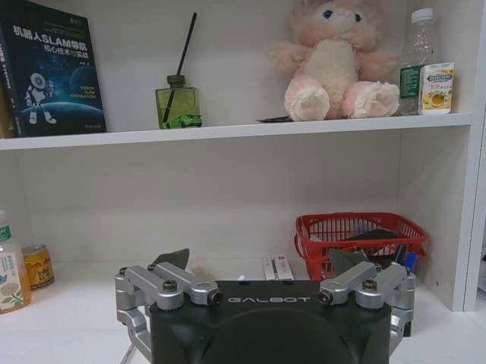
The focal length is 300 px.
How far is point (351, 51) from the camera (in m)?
0.551
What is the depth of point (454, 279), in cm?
49.8
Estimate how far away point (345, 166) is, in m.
0.686
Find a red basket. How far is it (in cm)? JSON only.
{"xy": [329, 229], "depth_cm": 71.0}
